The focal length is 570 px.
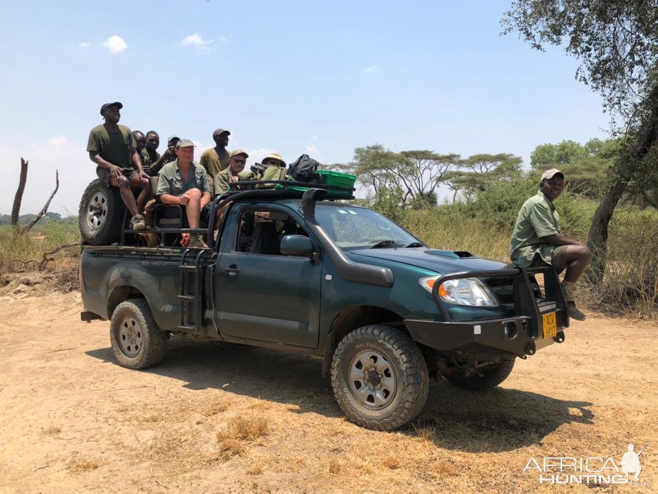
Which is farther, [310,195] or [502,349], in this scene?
[310,195]

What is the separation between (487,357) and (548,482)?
94 centimetres

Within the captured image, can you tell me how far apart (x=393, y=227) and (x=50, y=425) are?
358 centimetres

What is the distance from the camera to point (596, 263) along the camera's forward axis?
987 centimetres

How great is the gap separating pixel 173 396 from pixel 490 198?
59.7 ft

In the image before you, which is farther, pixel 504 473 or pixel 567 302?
pixel 567 302

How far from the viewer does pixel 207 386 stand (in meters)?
5.73

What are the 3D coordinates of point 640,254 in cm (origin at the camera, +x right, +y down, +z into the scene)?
(504, 11, 920)

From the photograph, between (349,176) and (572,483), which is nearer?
(572,483)

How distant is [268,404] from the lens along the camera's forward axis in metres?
5.04

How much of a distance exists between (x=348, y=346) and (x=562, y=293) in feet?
6.06

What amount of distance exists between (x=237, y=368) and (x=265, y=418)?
1835 mm

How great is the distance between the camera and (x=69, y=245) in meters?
12.8

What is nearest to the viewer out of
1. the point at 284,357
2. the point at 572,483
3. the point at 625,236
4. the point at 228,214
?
the point at 572,483

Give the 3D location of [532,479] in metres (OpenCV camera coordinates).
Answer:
(1.28, 1.45, 3.56)

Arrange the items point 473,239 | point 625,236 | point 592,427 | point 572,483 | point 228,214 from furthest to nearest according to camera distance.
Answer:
point 473,239 > point 625,236 > point 228,214 > point 592,427 > point 572,483

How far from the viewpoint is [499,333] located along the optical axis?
396 cm

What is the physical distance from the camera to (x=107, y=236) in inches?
278

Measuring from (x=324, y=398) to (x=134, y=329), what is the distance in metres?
2.52

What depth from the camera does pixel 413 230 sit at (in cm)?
1423

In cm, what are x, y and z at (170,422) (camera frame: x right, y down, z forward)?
(-130, 145, 467)

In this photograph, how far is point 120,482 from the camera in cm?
365

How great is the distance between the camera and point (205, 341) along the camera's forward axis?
24.8ft
